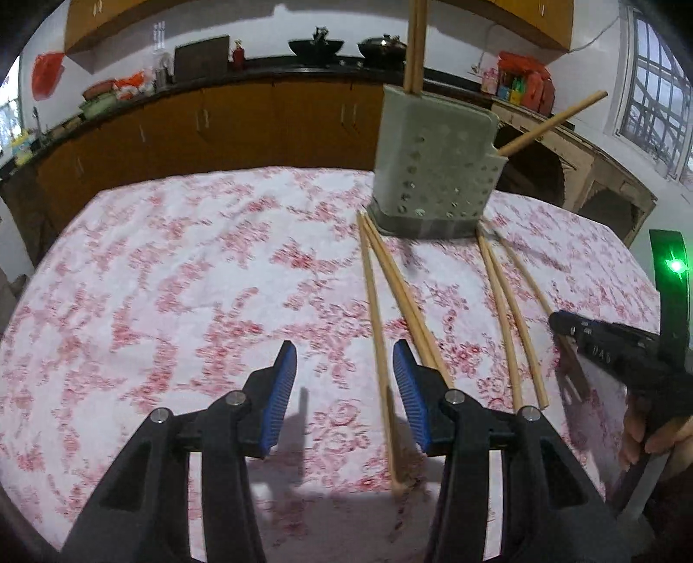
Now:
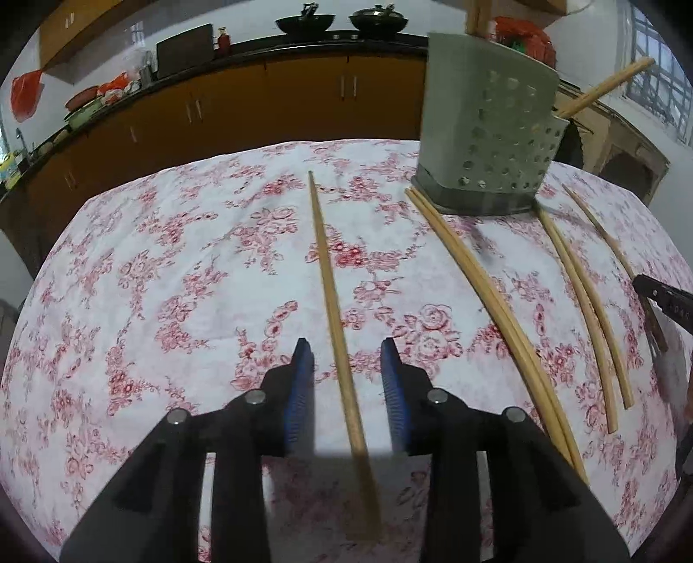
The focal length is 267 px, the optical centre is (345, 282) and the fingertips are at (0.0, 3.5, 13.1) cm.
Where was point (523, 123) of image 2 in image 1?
[456, 162]
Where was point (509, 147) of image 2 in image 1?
[443, 182]
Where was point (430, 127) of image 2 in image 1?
[380, 164]
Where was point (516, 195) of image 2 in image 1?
[453, 223]
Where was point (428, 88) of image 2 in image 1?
[380, 131]
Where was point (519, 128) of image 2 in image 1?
[452, 166]
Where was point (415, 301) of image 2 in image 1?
[342, 296]
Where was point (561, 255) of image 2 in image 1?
[490, 274]
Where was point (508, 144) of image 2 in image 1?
[442, 180]
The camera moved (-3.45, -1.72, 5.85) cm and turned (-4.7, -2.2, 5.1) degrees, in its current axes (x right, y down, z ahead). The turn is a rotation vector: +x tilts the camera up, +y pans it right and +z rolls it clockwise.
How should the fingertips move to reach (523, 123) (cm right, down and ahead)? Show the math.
Same point in image 1: (456, 162)
Lens distortion: too large to triangulate
Depth by eye ~ 13.6 cm
Right of the camera ~ 13.1 cm
Down from the camera ~ -11.7 cm
From the fingertips = (right, down, depth) - fingertips = (13.1, -11.7, 13.6) - (0.0, 3.5, 13.1) = (13.1, -15.2, 0.5) cm
Would the fingertips close on that exact spot? no
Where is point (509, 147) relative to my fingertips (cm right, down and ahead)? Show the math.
Same point in image 1: (443, 182)
Lens distortion: too large to triangulate
Depth by eye ~ 15.4 cm
Right of the camera ~ 12.3 cm
Down from the camera ~ -10.2 cm
From the fingertips = (right, down, depth) - fingertips = (12.3, -10.2, 15.4) - (0.0, 3.5, 13.1) = (12.3, -13.7, 2.3) cm
Would the fingertips close on that exact spot? no
